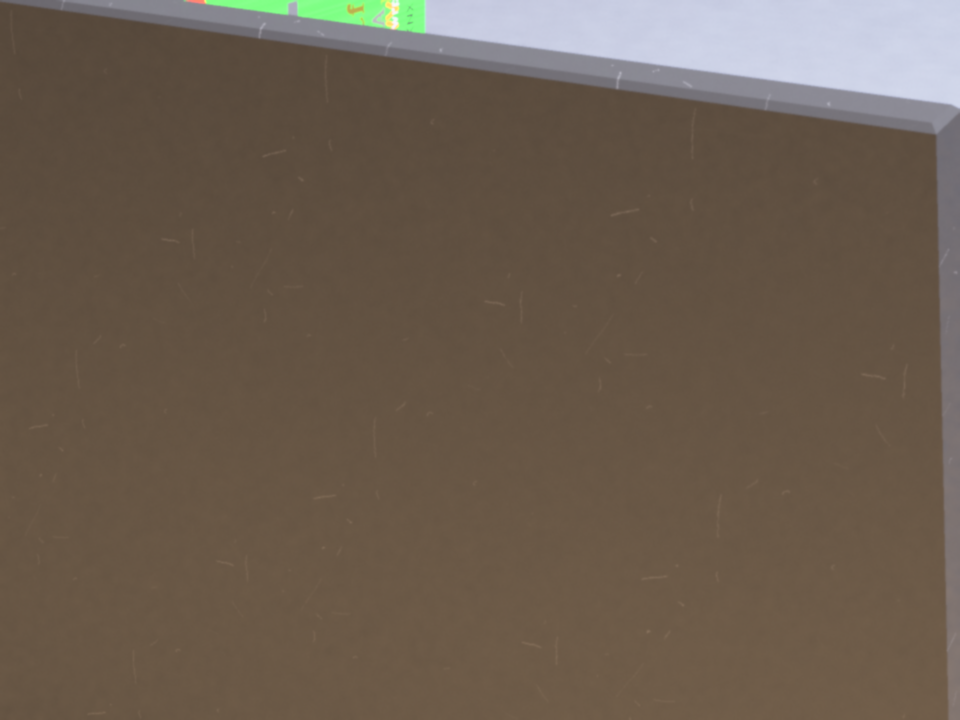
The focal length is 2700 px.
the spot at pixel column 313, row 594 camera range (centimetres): 42.9
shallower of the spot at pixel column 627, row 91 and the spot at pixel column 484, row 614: spot at pixel column 627, row 91
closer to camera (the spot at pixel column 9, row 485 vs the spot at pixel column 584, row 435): spot at pixel column 584, row 435
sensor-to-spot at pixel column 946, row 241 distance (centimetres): 33.9
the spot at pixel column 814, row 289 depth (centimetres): 35.0
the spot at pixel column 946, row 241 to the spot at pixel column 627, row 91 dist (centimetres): 4.6
